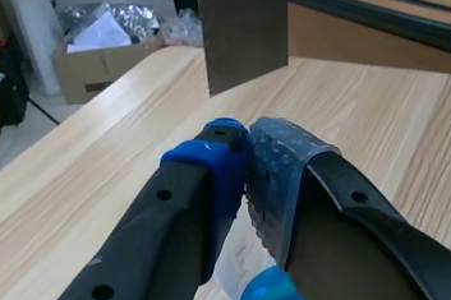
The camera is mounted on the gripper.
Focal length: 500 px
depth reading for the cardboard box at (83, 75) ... 223.6 centimetres.
